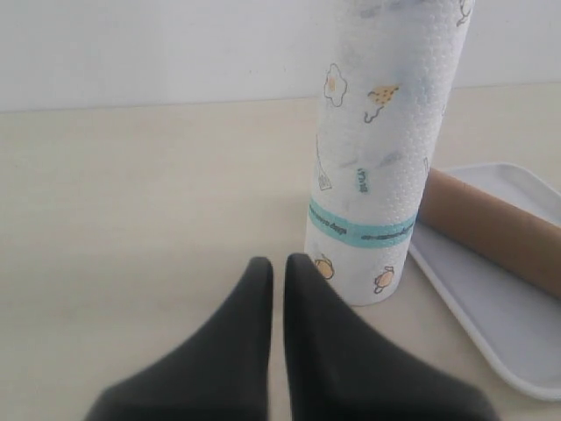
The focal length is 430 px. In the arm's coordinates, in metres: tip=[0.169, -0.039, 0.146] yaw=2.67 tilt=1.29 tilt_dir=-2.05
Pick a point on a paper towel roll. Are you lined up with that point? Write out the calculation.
Paper towel roll: at (380, 148)
Going straight down, the gripper lands: below the image
Error right in the image ≈ 0.062 m
Error up in the image ≈ 0.151 m
Image right, in the arm's axes = (cos(yaw), sin(yaw)) = (cos(2.67), sin(2.67)) = (-0.891, 0.454)
Image up, in the arm's axes = (-sin(yaw), cos(yaw)) = (-0.454, -0.891)
Move = error right × image right + error up × image up = 0.062 × (-0.891, 0.454) + 0.151 × (-0.454, -0.891) = (-0.124, -0.106) m
Target = tip + move = (0.169, -0.039) + (-0.124, -0.106) = (0.045, -0.145) m
Length of the move = √((-0.124)² + (-0.106)²) = 0.163 m
Lined up (within 0.02 m)? 0.163 ≥ 0.02, so no
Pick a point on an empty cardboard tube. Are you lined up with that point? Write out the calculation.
Empty cardboard tube: at (486, 229)
Going straight down, the gripper lands: below the image
Error right in the image ≈ 0.176 m
Error up in the image ≈ 0.194 m
Image right, in the arm's axes = (cos(yaw), sin(yaw)) = (cos(2.67), sin(2.67)) = (-0.891, 0.454)
Image up, in the arm's axes = (-sin(yaw), cos(yaw)) = (-0.454, -0.891)
Move = error right × image right + error up × image up = 0.176 × (-0.891, 0.454) + 0.194 × (-0.454, -0.891) = (-0.245, -0.093) m
Target = tip + move = (0.169, -0.039) + (-0.245, -0.093) = (-0.076, -0.132) m
Length of the move = √((-0.245)² + (-0.093)²) = 0.262 m
Lined up (within 0.02 m)? 0.262 ≥ 0.02, so no
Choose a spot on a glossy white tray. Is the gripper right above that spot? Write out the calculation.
Glossy white tray: at (492, 324)
Going straight down, the gripper lands: below the image
Error right in the image ≈ 0.163 m
Error up in the image ≈ 0.123 m
Image right, in the arm's axes = (cos(yaw), sin(yaw)) = (cos(2.67), sin(2.67)) = (-0.891, 0.454)
Image up, in the arm's axes = (-sin(yaw), cos(yaw)) = (-0.454, -0.891)
Move = error right × image right + error up × image up = 0.163 × (-0.891, 0.454) + 0.123 × (-0.454, -0.891) = (-0.201, -0.036) m
Target = tip + move = (0.169, -0.039) + (-0.201, -0.036) = (-0.032, -0.075) m
Length of the move = √((-0.201)² + (-0.036)²) = 0.204 m
Lined up (within 0.02 m)? 0.204 ≥ 0.02, so no
